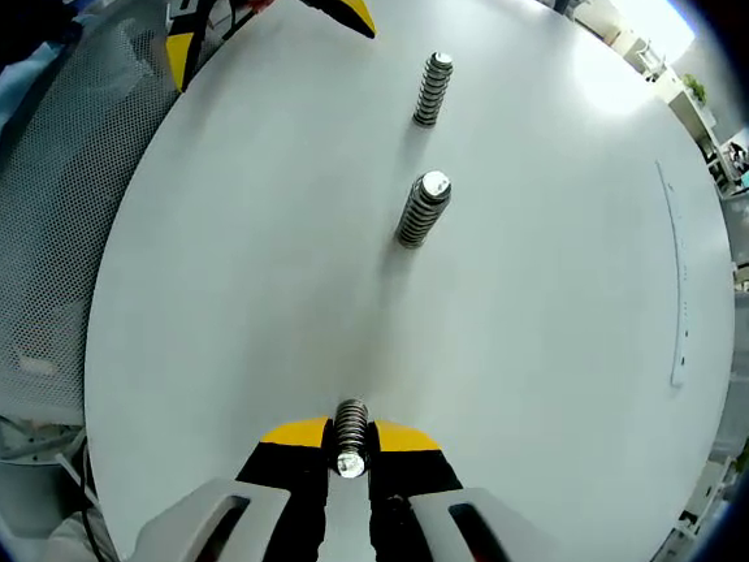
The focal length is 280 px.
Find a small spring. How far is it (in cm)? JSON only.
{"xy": [429, 197], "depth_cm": 9.6}
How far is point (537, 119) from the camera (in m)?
0.16
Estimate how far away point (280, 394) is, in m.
0.14
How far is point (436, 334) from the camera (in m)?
0.14
